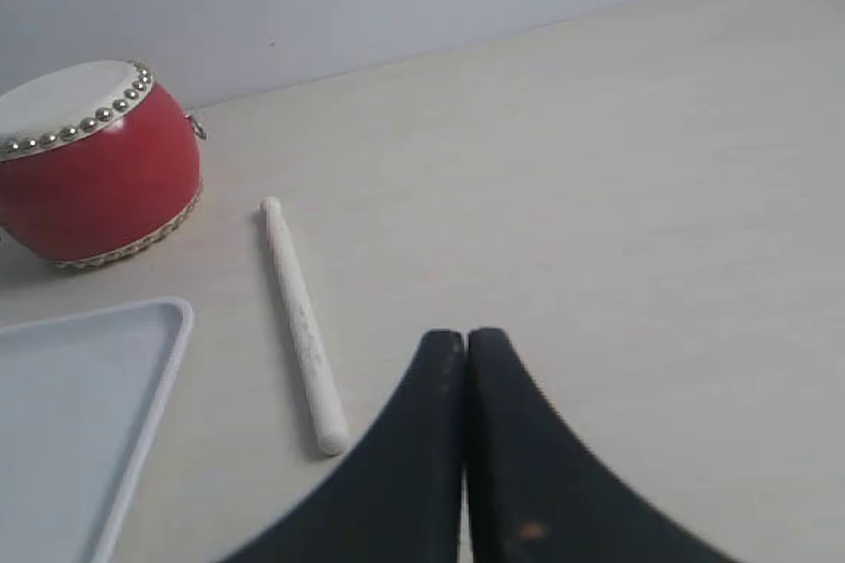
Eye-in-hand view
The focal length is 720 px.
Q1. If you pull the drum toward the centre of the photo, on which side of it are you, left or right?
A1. right

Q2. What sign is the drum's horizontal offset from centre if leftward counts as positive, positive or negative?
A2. positive

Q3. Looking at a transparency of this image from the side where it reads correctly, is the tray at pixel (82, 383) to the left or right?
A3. left

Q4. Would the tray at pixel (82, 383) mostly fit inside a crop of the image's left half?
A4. yes

